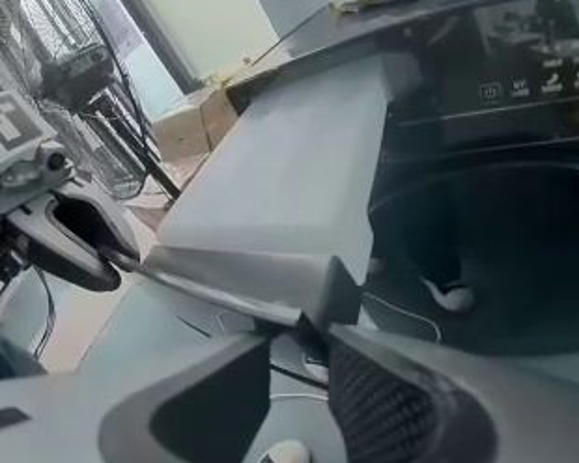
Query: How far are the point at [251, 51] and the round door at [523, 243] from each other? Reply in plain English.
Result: The distance of the point at [251, 51] from the round door at [523, 243] is about 1.59 m.
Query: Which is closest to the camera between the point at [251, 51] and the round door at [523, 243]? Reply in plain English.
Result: Looking at the point at [251, 51] and the round door at [523, 243], what sits nearer the lens is the round door at [523, 243].
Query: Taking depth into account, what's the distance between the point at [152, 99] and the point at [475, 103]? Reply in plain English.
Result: Measured in 3D, the distance from the point at [152, 99] to the point at [475, 103] is 2.38 m.
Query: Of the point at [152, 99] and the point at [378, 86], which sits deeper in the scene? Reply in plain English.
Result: From the camera's viewpoint, the farther of the point at [152, 99] and the point at [378, 86] is the point at [152, 99].
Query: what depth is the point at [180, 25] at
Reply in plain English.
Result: In this image, the depth of the point at [180, 25] is roughly 1.38 m.
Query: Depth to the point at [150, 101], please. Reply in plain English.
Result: The estimated depth of the point at [150, 101] from the camera is 2.00 m.
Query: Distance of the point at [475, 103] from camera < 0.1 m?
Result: Nope
